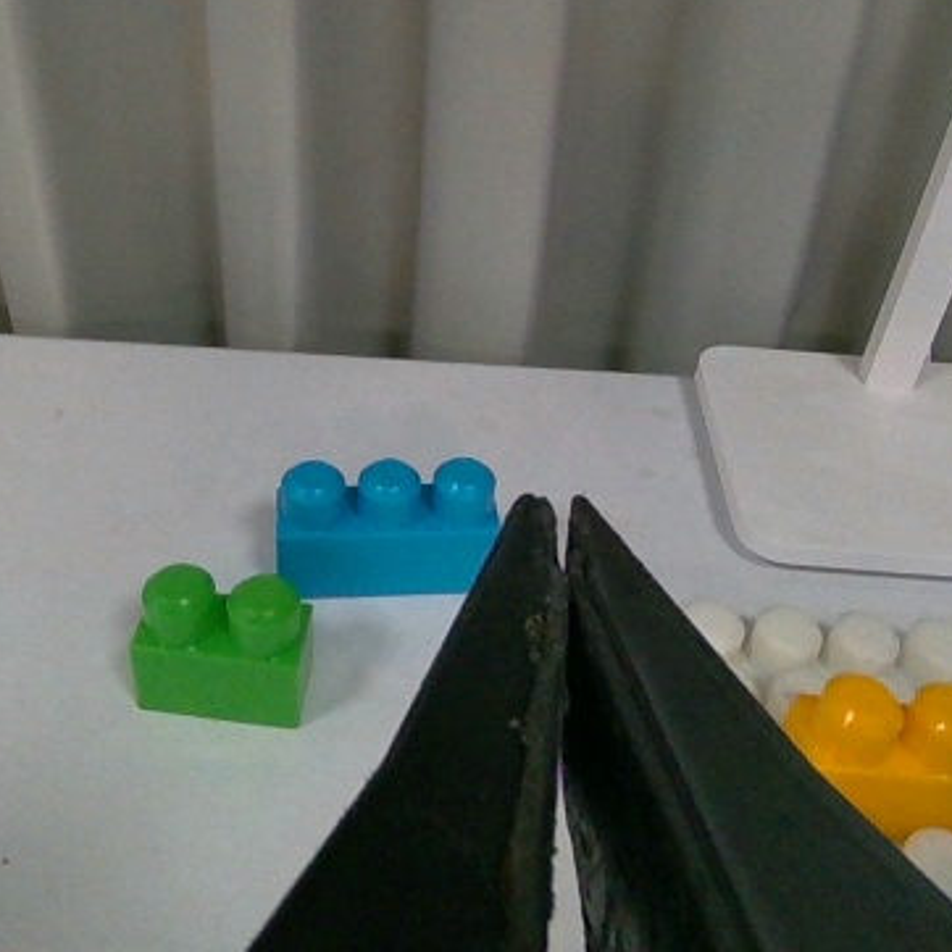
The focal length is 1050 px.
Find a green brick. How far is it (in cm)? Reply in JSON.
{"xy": [216, 656], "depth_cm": 38.8}
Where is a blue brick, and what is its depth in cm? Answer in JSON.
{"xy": [398, 532], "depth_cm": 44.9}
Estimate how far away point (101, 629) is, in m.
0.449
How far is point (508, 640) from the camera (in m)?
0.076
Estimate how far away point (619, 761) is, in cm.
7.3
